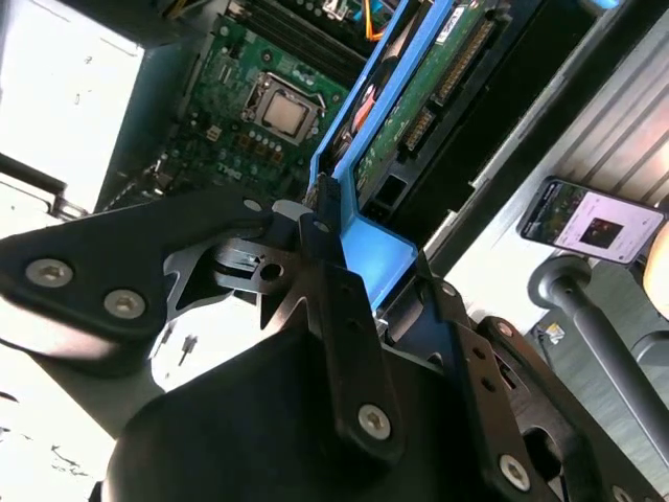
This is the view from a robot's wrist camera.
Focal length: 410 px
Would you say the spot at pixel x=106, y=296 sits under 3 centimeters away from the camera? True or false?
false
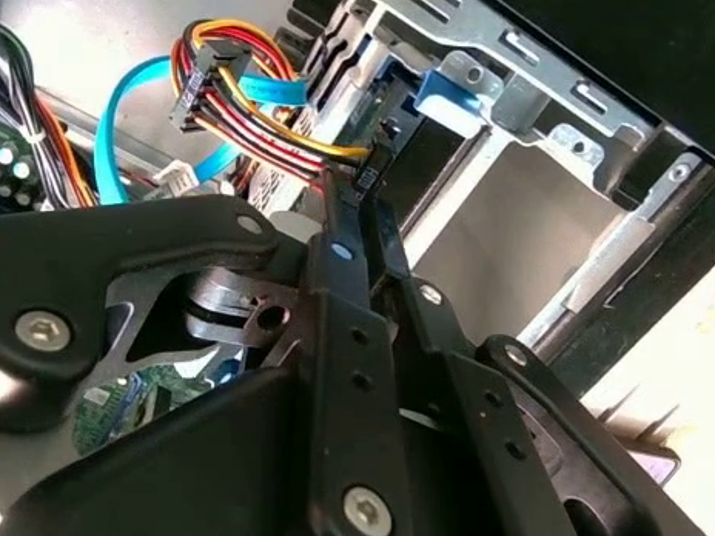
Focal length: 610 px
Would you say the spot at pixel x=569, y=416 sits under 5 centimeters away from the camera? True or false?
false
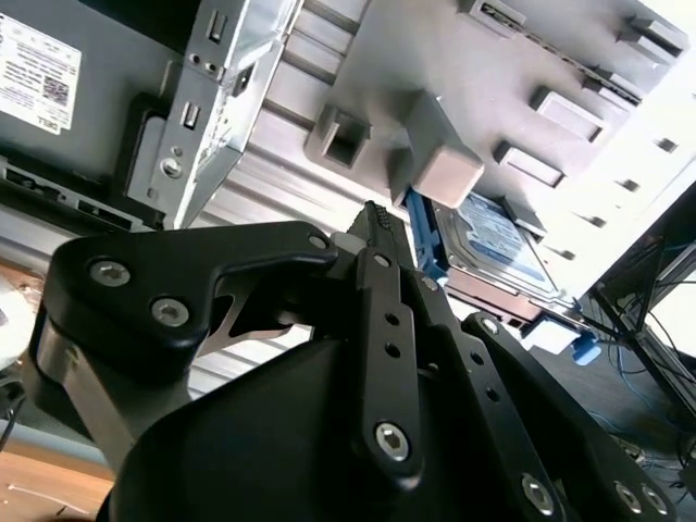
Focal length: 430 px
Would you say the spot at pixel x=123, y=204 sits under 10 centimeters away from the camera? True or false?
false
